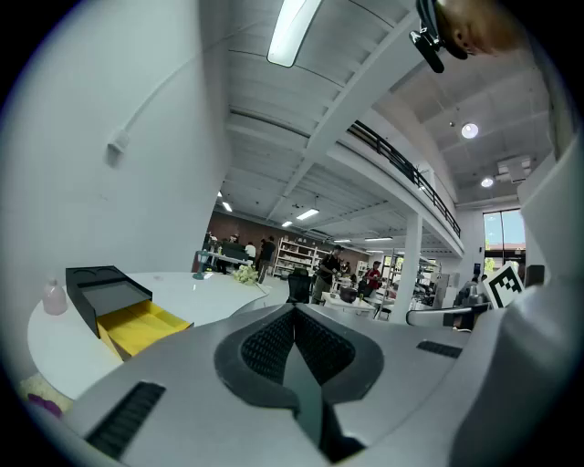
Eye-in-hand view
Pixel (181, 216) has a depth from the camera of 4.0 ft.
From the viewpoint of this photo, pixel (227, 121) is 4.6 ft away.
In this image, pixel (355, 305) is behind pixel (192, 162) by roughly 3.2 ft.
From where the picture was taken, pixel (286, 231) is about 18.8 ft away.
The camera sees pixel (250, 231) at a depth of 17.8 ft.
